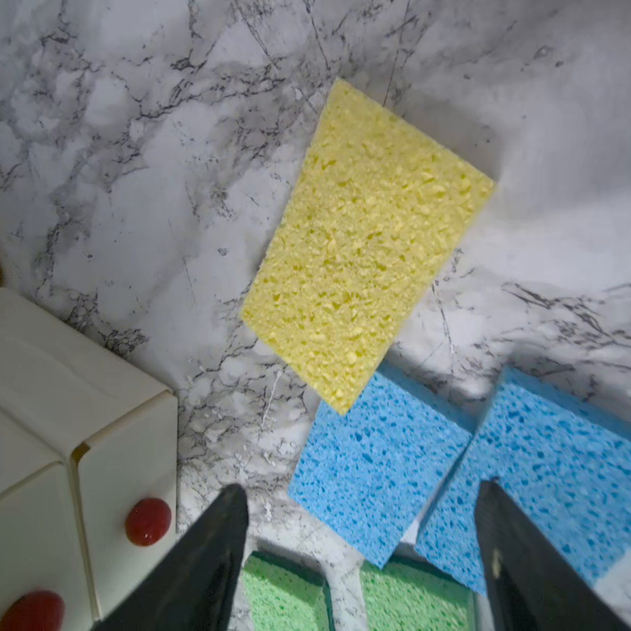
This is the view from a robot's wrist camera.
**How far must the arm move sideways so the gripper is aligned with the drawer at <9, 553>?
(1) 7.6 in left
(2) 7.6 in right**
(1) 7.6 in left

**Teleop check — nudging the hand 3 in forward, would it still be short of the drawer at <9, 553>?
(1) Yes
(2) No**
(2) No

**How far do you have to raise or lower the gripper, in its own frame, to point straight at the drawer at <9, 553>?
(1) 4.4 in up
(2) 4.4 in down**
(2) 4.4 in down

